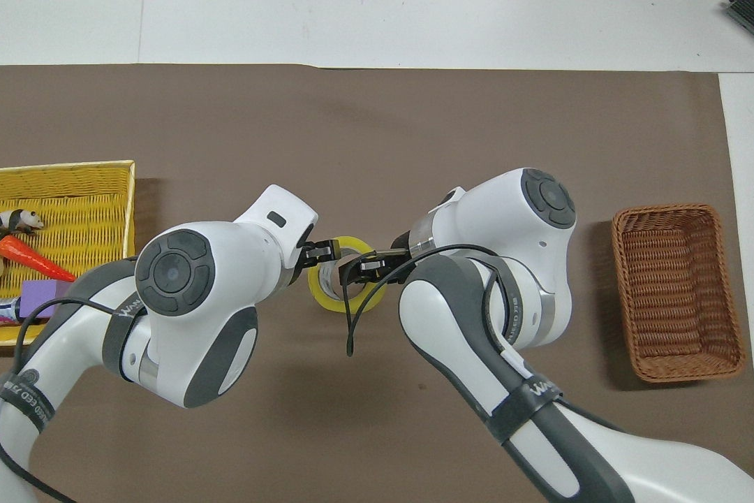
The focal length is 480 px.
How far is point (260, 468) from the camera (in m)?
0.824
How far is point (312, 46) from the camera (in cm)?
93.8
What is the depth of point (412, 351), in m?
0.859
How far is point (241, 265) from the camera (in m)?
0.419
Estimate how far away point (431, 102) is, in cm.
92.2
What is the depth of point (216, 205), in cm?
89.2
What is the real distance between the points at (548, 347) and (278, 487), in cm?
53.4
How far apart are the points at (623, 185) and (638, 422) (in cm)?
42.9
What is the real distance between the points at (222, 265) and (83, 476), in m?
0.655
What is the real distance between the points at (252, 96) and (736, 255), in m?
0.953
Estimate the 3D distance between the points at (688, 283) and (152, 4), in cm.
113.9
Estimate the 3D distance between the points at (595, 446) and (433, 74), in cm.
76.3
